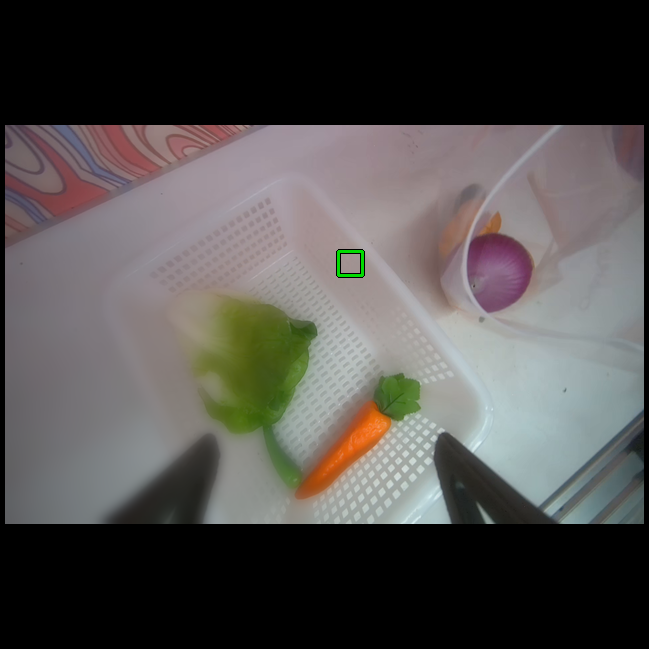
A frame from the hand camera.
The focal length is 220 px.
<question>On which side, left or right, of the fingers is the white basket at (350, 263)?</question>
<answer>Right.</answer>
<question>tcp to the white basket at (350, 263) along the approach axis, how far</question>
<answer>21.6cm.</answer>
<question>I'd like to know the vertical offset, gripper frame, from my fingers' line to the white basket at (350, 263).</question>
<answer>Up 2.3cm.</answer>
